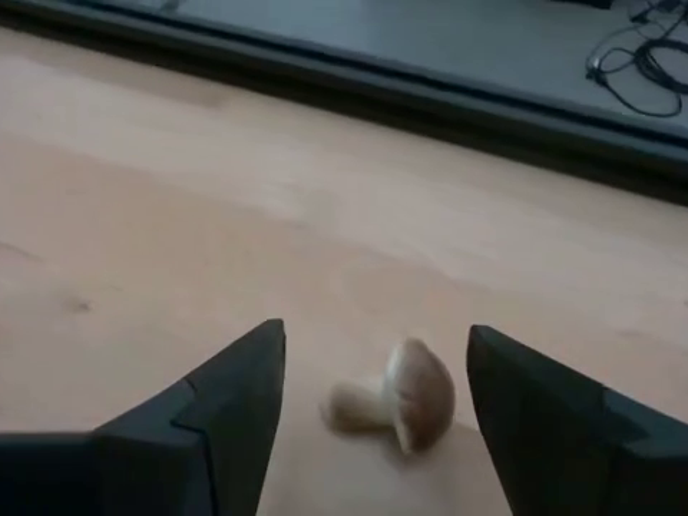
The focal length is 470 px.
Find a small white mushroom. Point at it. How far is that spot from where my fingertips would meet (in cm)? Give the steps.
Where the fingertips would meet: at (384, 341), depth: about 10.9 cm
Small white mushroom: at (403, 402), depth: about 12.7 cm
Ahead = object depth - fingertip depth = 12.7 - 10.9 = 1.8 cm
Right of the fingertips: about 0.7 cm
Down from the fingertips: about 2.0 cm
Straight-line distance = sqrt(ahead^2 + right^2 + down^2) = sqrt(1.8^2 + 0.7^2 + 2.0^2) = 2.8 cm
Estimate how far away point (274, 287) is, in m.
0.161
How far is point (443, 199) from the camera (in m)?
0.182
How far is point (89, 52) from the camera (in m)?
0.249
